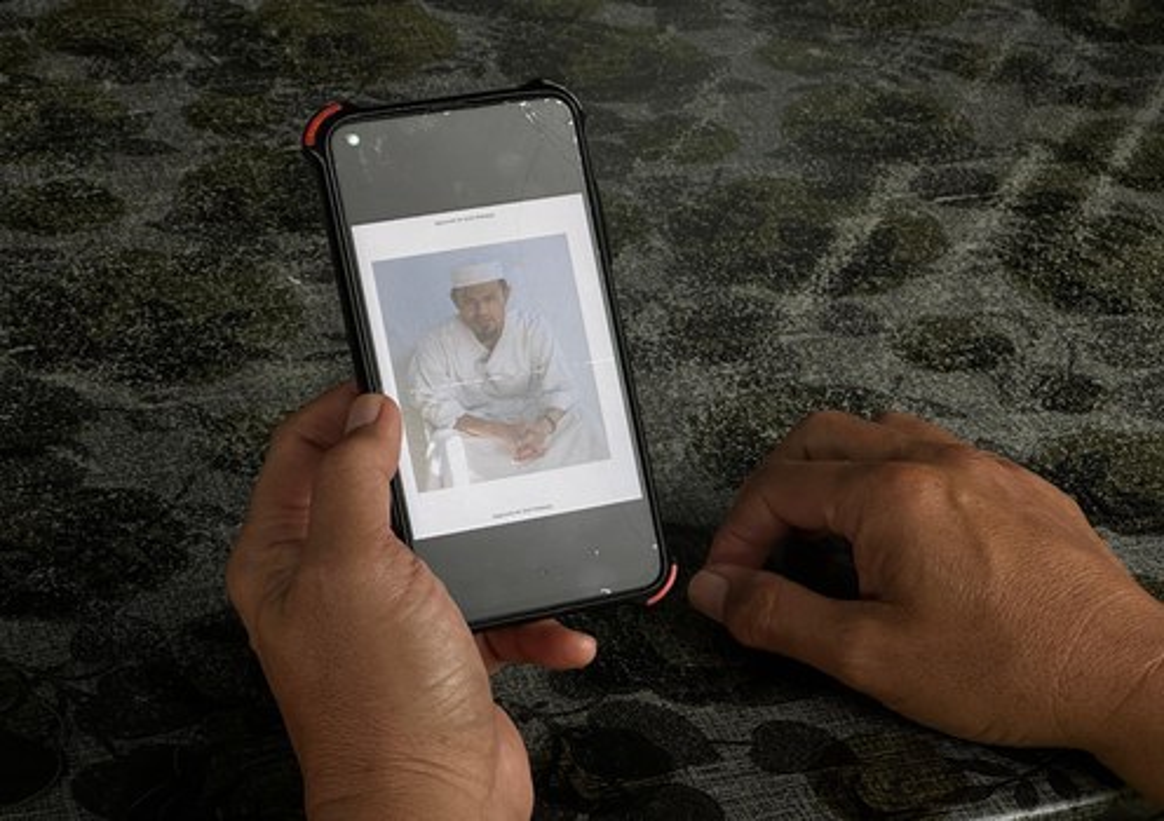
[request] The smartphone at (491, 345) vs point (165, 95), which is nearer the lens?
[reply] Out of the smartphone at (491, 345) and point (165, 95), closest to the camera is the smartphone at (491, 345).
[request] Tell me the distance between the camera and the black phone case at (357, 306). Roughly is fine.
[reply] The depth of the black phone case at (357, 306) is 70 cm.
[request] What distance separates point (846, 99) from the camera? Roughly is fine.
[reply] The distance between the camera and point (846, 99) comes out to 93 cm.
